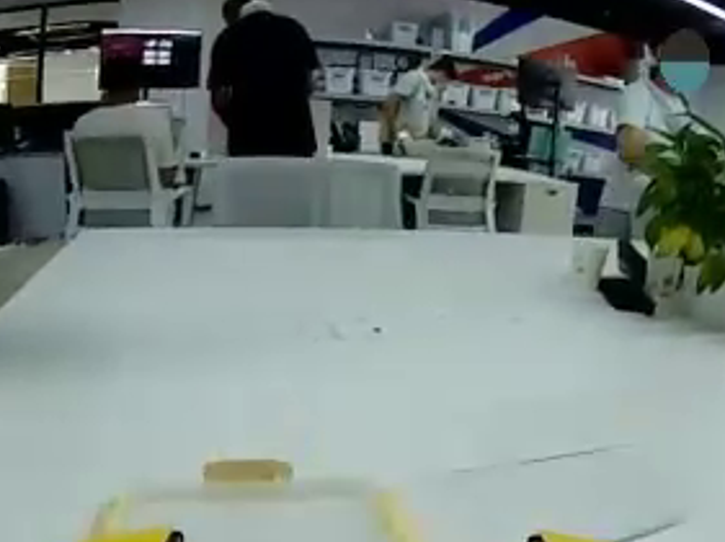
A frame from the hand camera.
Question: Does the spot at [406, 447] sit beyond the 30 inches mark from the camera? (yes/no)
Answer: No

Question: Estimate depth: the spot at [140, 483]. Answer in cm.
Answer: 35.0 centimetres

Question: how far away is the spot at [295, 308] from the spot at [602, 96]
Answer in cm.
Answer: 666.9 centimetres

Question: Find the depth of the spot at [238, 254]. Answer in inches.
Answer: 38.6 inches

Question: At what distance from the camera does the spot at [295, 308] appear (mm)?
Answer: 731 millimetres

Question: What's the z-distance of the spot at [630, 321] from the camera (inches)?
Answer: 30.3 inches

